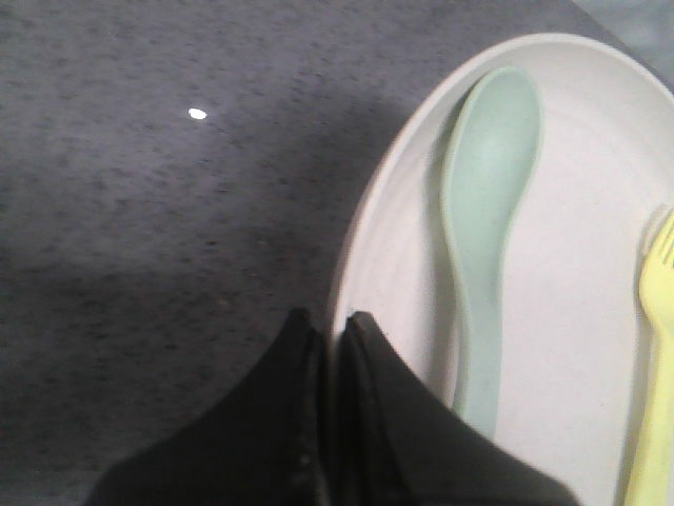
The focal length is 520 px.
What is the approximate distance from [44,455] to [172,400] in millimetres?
42

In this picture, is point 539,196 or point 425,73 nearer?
point 539,196

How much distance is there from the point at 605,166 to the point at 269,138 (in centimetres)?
14.6

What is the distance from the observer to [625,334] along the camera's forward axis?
8.63 inches

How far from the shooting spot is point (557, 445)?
0.628ft

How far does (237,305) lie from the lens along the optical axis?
0.696 feet

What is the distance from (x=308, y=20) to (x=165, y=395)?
0.198m

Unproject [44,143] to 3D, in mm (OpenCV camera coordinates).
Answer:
(-103, -30, 183)

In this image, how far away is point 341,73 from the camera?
0.925 ft

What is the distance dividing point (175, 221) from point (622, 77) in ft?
0.584

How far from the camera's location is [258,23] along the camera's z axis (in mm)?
255

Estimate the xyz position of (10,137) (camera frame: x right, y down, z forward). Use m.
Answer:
(-0.111, -0.031, 0.176)

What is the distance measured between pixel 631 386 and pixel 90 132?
23.8 cm

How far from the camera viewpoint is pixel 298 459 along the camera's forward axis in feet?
0.205

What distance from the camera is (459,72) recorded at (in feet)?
0.497

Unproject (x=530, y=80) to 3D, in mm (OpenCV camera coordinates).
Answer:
(66, -51, 178)

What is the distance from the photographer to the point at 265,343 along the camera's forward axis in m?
0.219

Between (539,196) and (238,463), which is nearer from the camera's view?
(238,463)

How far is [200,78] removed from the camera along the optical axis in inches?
8.94

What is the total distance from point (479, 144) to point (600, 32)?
0.436 meters

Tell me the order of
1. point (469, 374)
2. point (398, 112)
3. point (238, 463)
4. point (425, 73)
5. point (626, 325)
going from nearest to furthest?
point (238, 463), point (469, 374), point (626, 325), point (398, 112), point (425, 73)

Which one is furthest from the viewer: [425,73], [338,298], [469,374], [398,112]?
[425,73]

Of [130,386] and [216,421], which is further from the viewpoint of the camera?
[130,386]
